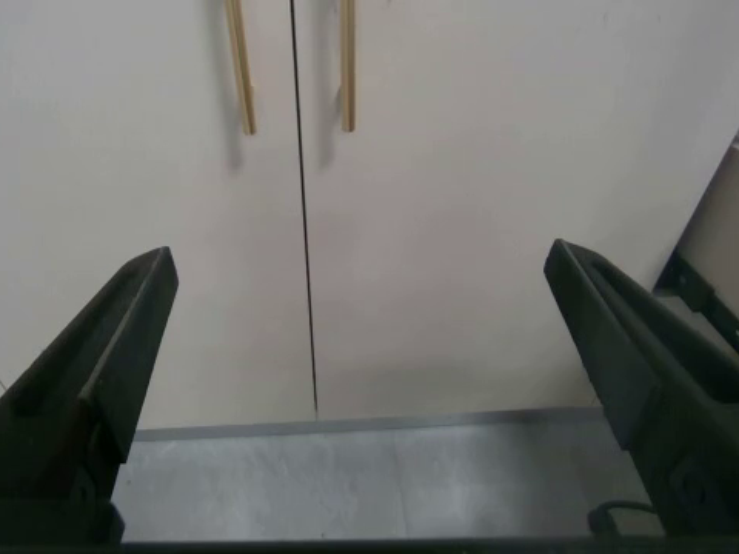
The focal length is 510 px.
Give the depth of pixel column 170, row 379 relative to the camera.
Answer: That's 0.556 metres.
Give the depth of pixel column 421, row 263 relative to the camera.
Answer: That's 0.488 metres.
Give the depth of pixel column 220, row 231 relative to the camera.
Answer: That's 0.433 metres.
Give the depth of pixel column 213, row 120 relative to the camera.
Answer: That's 0.369 metres.
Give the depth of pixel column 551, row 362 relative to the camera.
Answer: That's 0.618 metres.
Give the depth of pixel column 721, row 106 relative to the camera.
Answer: That's 0.424 metres.
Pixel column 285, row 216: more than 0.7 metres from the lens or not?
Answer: no
